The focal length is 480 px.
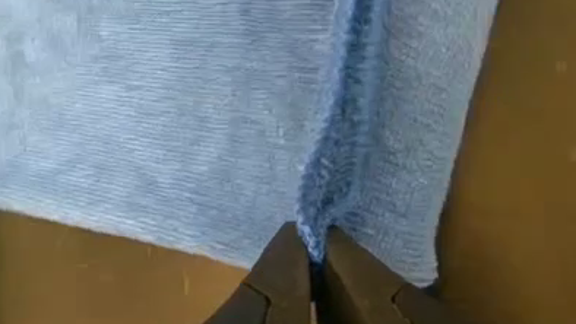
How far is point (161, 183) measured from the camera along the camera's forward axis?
0.156 meters

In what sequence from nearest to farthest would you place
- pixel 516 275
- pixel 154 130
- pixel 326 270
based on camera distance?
pixel 326 270, pixel 516 275, pixel 154 130

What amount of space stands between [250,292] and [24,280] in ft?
0.468

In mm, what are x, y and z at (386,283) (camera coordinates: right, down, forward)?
(15, 19, 75)

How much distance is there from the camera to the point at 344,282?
76 millimetres

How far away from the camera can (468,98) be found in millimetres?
141

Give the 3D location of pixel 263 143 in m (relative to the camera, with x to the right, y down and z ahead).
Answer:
(-0.008, -0.006, 0.147)

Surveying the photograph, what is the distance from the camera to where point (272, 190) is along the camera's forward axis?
0.465 ft

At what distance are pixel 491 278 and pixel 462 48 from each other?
6.6 cm

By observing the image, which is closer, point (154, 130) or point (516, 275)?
point (516, 275)

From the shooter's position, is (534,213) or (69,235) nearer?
(534,213)

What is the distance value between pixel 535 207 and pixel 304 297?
0.088m

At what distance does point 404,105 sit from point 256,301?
8.8 centimetres

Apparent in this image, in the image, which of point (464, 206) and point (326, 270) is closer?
point (326, 270)

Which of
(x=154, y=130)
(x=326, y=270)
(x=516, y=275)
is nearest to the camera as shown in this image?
(x=326, y=270)

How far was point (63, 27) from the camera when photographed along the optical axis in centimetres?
18.4

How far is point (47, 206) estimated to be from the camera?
0.167m

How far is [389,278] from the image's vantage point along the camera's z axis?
7.8cm

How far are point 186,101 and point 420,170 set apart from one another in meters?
0.079

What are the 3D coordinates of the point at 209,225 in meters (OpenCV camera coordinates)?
(-0.024, 0.020, 0.145)

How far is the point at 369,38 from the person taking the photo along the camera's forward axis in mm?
140

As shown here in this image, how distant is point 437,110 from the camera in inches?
5.50

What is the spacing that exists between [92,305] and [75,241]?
0.081 feet
